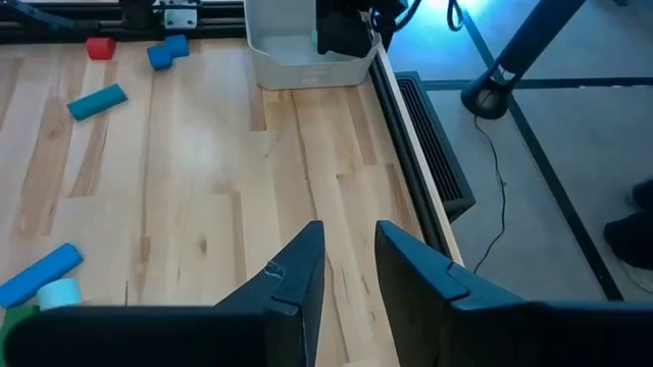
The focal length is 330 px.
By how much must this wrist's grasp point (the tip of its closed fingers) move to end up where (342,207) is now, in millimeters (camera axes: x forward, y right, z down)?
(336, 14, 16)

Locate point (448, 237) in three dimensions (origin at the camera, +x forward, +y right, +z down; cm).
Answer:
(43.0, 16.2, 7.1)

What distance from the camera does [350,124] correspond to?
0.514 meters

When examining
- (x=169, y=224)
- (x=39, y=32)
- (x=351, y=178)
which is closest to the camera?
(x=169, y=224)

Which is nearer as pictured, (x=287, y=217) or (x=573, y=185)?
(x=287, y=217)

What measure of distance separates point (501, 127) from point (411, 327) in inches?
73.90

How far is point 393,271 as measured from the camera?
3.44 inches

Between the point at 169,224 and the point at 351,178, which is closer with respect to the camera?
the point at 169,224

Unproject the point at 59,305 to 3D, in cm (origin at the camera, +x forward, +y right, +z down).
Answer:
(34.0, -27.3, 12.8)

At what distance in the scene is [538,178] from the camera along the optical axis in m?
1.566

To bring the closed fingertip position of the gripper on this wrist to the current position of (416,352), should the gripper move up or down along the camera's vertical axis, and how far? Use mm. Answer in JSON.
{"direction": "down", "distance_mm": 20}

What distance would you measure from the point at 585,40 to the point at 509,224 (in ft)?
5.266

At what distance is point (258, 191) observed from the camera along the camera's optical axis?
44.3 cm

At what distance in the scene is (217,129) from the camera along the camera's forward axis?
483 millimetres

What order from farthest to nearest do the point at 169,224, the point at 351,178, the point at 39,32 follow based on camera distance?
the point at 39,32 > the point at 351,178 > the point at 169,224

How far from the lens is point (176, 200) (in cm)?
42.4

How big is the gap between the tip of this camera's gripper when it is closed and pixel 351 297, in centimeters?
30.6

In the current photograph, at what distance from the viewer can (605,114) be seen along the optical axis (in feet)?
6.005

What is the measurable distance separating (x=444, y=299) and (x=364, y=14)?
1.670ft

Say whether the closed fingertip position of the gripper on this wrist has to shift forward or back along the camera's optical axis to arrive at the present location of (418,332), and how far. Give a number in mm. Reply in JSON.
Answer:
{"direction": "back", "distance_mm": 36}

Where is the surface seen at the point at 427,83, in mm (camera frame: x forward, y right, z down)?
(1796, 559, -537)

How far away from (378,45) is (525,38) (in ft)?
4.147

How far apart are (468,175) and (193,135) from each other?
136.1 centimetres

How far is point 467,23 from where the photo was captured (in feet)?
6.878

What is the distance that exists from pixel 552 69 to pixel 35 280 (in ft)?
8.069

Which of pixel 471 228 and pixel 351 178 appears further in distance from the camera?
pixel 471 228

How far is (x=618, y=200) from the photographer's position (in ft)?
5.110
